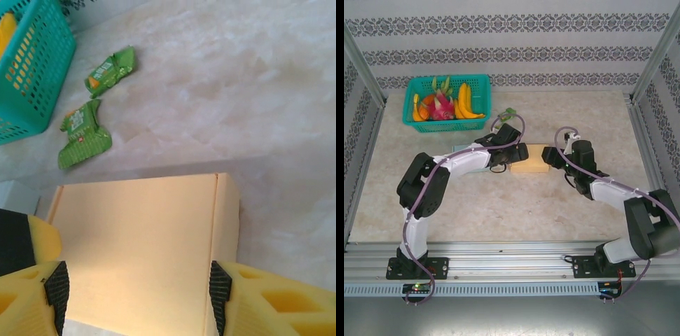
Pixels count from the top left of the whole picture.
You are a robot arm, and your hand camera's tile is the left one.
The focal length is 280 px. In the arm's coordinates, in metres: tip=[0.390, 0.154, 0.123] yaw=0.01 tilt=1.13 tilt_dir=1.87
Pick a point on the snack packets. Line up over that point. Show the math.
Snack packets: pixel (84, 134)
Spot straight below the gripper: (207, 302)
Gap right in the picture ≈ -0.125 m
Gap up in the picture ≈ 0.189 m
Picture right, in the arm's axes = (cos(yaw), sin(yaw)) = (cos(0.01), sin(0.01)) = (1.000, 0.010)
Picture up, in the arm's axes = (-sin(yaw), cos(yaw)) = (-0.010, 1.000)
Move = gap right × picture right + gap up × picture up = -0.125 × (1.000, 0.010) + 0.189 × (-0.010, 1.000) = (-0.127, 0.188) m
Goal = tip + move = (0.390, 0.154) + (-0.127, 0.188) = (0.263, 0.342) m
Length of the move = √((-0.127)² + 0.188²) = 0.227 m
Lined up to begin with (within 0.02 m)? 0.227 ≥ 0.02, so no
